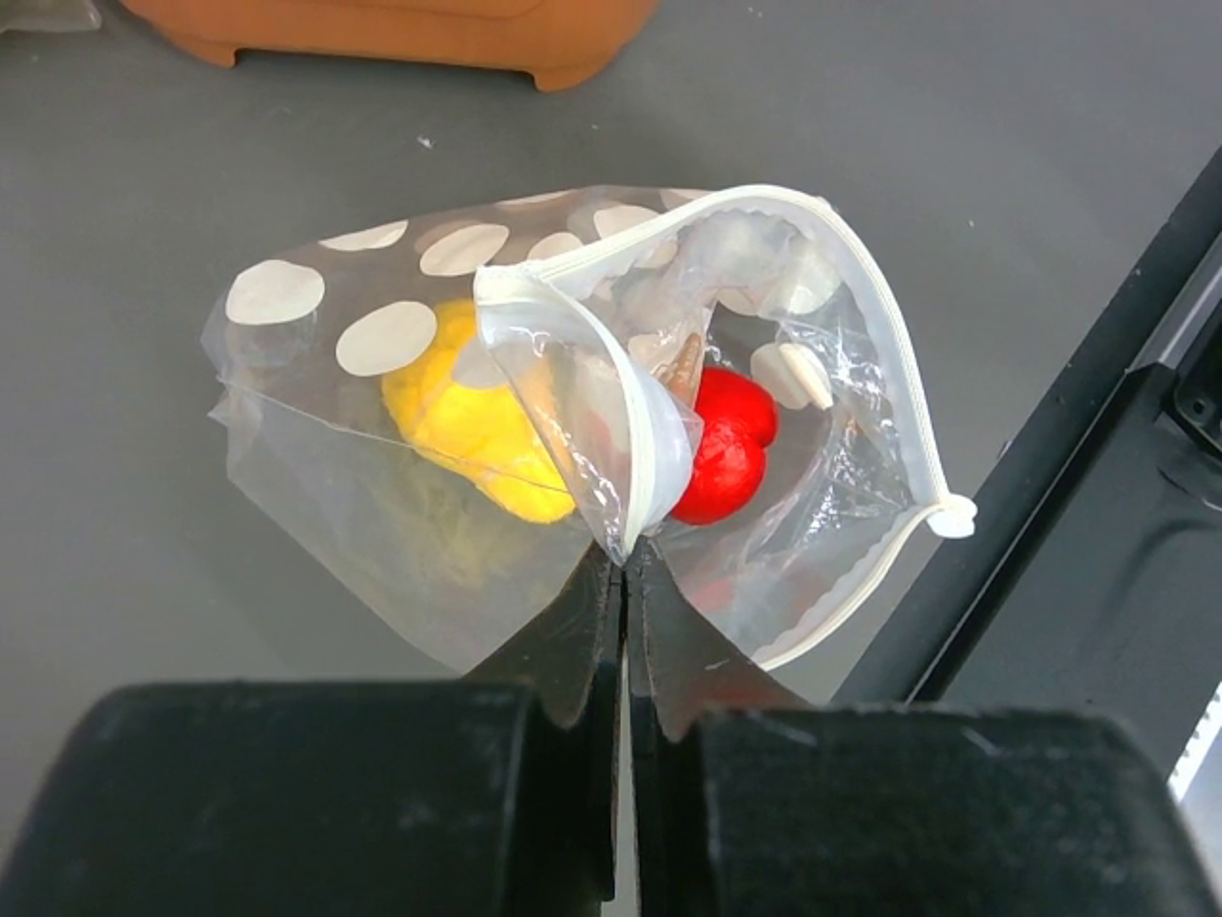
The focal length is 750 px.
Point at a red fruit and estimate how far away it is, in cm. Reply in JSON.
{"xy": [736, 409], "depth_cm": 27.4}
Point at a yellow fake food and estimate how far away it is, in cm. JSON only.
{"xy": [472, 430], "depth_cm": 21.9}
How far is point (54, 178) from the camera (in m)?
0.30
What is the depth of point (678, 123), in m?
0.36
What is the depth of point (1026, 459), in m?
0.38
